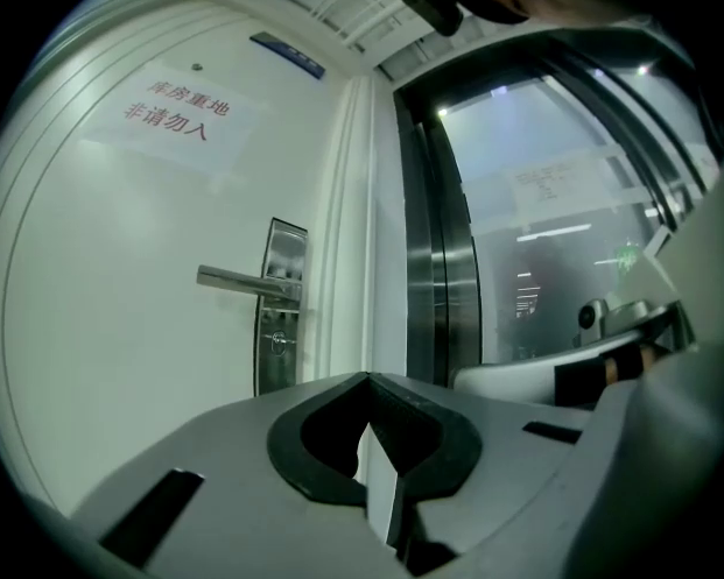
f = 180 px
Question: What is the depth value of the plate at pixel <281, 308>, in centimeters?
Answer: 26.4

Question: Along the viewing direction, how far away is the point at <241, 345>, in centimeters?
Answer: 22.0

Question: hey which is further back, the point at <471, 325> or the point at <218, 253>
Answer: point at <471, 325>

Question: Which is closer: the point at <254, 188>, the point at <445, 275>?
Answer: point at <254, 188>

Question: What's nearer the camera in this picture, the point at <222, 362> or the point at <351, 326>?
Answer: point at <222, 362>

